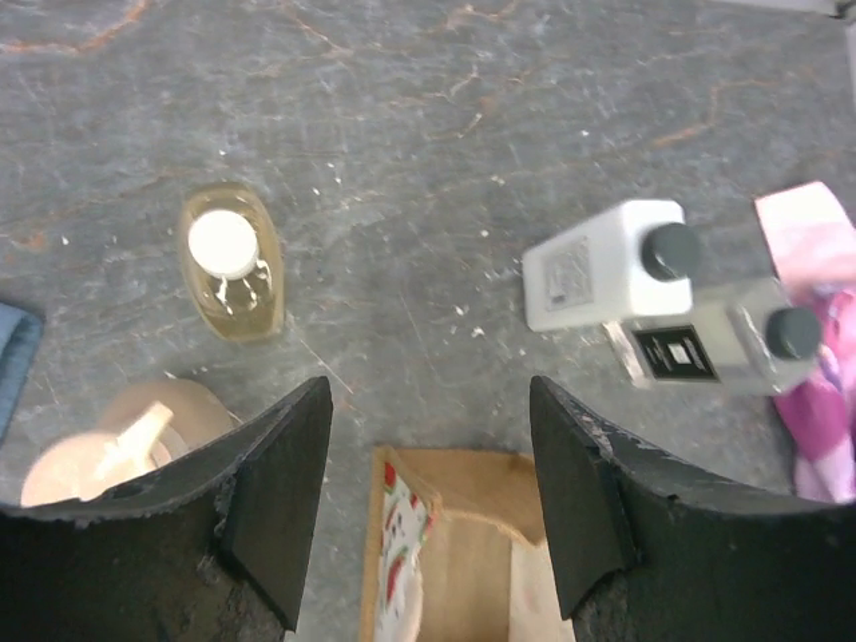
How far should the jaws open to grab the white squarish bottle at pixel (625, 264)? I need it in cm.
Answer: 7.1 cm
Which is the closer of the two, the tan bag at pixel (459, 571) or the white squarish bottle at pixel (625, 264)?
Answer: the white squarish bottle
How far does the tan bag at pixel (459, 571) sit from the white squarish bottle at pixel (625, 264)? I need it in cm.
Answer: 28.7 cm
